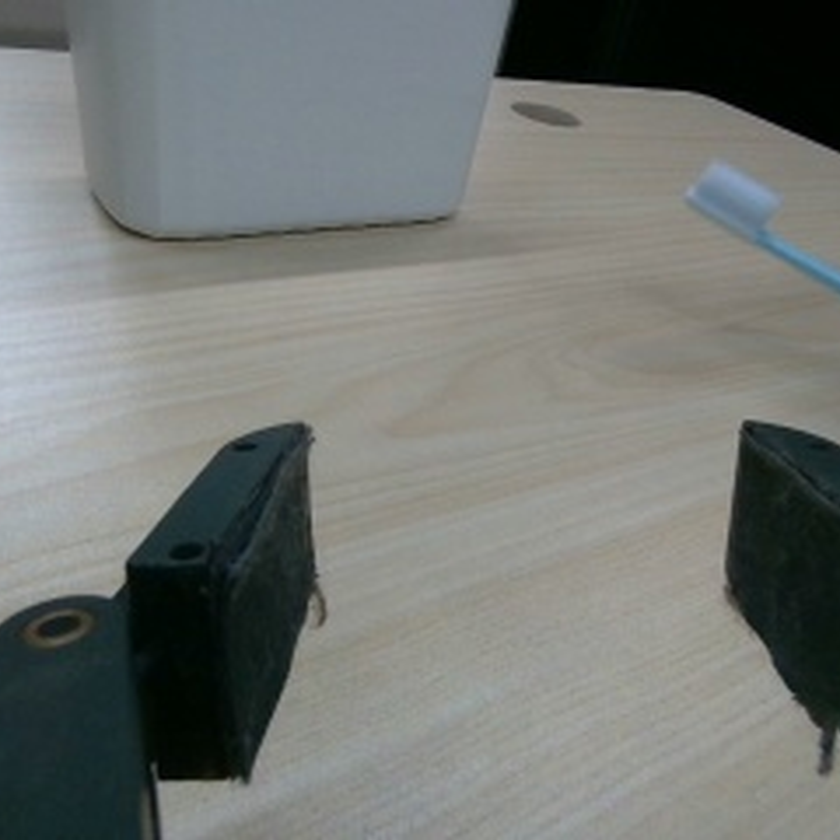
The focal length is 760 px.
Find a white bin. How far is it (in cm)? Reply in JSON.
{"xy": [285, 113], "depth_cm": 25.0}
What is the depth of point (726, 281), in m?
0.34
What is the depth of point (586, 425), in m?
0.22
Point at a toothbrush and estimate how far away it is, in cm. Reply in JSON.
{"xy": [726, 194], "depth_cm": 25.4}
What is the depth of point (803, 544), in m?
0.08
